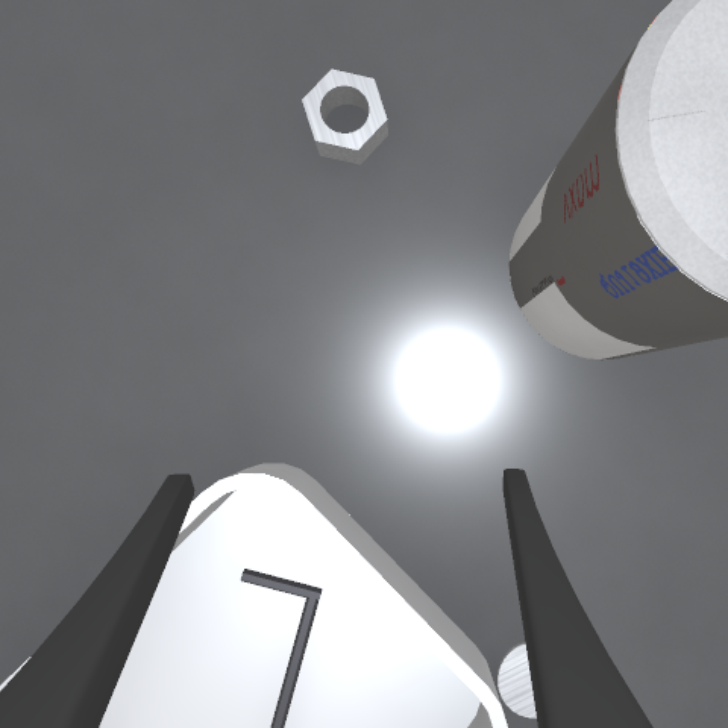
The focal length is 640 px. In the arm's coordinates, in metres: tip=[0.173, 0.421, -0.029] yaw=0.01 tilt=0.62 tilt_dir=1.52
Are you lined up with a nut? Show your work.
Nut: pixel (338, 96)
Spot straight below the gripper: (359, 463)
Error right in the image ≈ -0.006 m
Error up in the image ≈ 0.129 m
Image right, in the arm's axes = (cos(yaw), sin(yaw)) = (cos(0.01), sin(0.01)) = (1.000, 0.010)
Image up, in the arm's axes = (-sin(yaw), cos(yaw)) = (-0.010, 1.000)
Move = error right × image right + error up × image up = -0.006 × (1.000, 0.010) + 0.129 × (-0.010, 1.000) = (-0.007, 0.129) m
Goal = tip + move = (0.173, 0.421) + (-0.007, 0.129) = (0.166, 0.550) m
Distance to move = √((-0.007)² + 0.129²) = 0.129 m
Lined up (within 0.02 m)? 0.129 ≥ 0.02, so no
